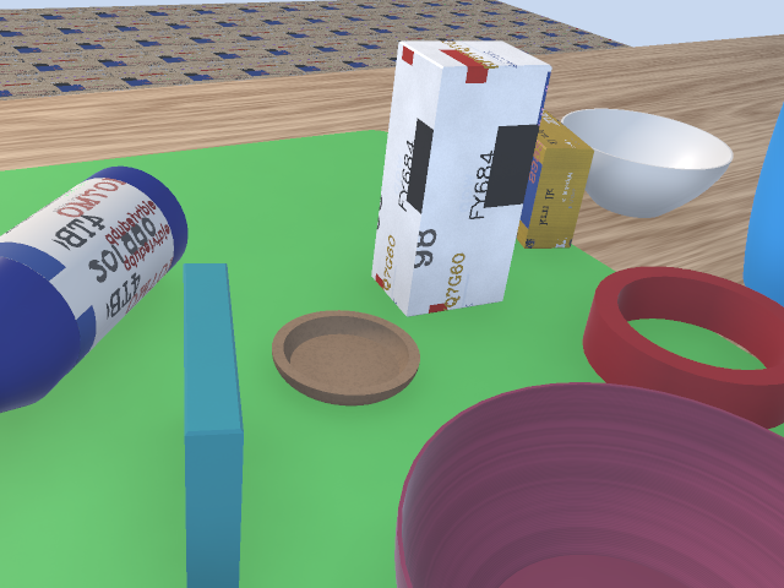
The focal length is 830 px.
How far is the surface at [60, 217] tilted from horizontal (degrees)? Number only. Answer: 0
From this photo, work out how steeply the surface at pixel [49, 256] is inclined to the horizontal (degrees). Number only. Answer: 24
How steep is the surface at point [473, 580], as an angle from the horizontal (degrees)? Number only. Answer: 39
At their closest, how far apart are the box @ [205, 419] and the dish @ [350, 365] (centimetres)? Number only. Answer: 2.5
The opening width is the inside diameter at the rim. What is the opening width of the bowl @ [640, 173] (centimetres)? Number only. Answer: 10.3
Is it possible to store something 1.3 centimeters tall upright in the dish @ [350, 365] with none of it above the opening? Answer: No.
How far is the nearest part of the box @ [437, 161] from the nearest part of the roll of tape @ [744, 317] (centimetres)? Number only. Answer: 4.2
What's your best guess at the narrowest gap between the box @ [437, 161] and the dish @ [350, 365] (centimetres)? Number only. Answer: 2.1
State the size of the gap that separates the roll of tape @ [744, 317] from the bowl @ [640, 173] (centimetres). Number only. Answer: 8.7
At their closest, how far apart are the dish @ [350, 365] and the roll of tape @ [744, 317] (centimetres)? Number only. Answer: 8.0
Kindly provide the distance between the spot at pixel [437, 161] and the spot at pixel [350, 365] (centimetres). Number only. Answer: 9.3
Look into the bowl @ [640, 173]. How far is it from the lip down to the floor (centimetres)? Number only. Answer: 4.2
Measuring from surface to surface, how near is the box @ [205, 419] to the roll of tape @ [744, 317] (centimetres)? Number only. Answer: 16.1
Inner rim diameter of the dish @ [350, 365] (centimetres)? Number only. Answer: 5.1
